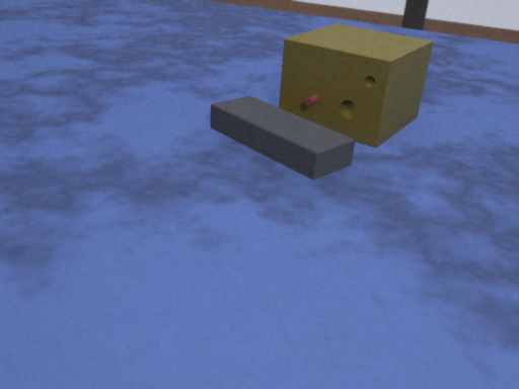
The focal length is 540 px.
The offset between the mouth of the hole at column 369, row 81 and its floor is 1 cm.
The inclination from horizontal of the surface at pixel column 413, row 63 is 90 degrees.
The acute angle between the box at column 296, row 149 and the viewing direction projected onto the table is 44 degrees.
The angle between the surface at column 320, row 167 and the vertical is 0 degrees.
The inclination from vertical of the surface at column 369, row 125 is 0 degrees.
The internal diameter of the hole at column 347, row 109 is 1 cm.
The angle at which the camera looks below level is 28 degrees.
